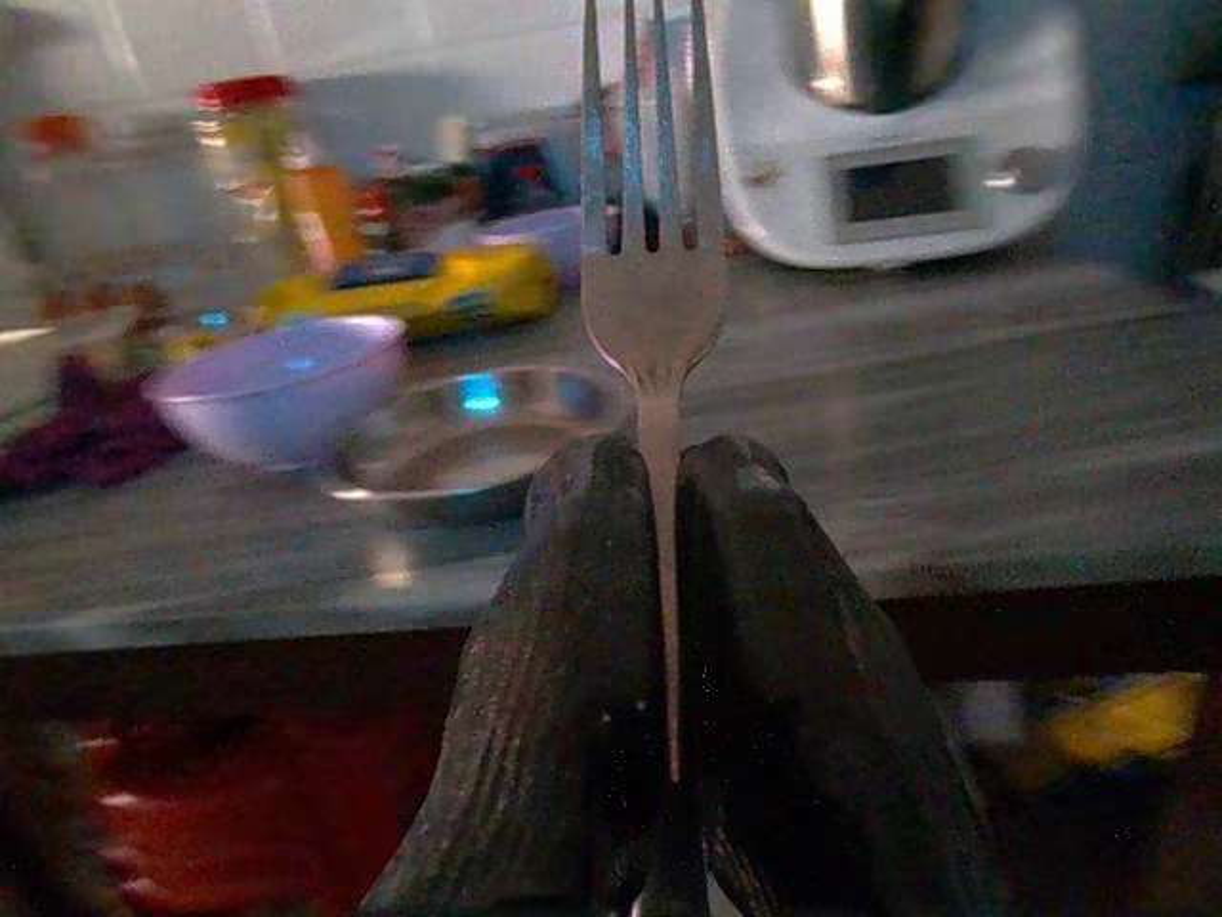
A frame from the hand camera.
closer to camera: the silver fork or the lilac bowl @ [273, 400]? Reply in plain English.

When the silver fork and the lilac bowl @ [273, 400] are compared by distance to the camera, the closer is the silver fork.

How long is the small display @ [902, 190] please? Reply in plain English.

The overall length of the small display @ [902, 190] works out to 7.8 centimeters.

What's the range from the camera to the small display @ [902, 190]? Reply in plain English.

The image puts the small display @ [902, 190] at a depth of 59.5 centimeters.

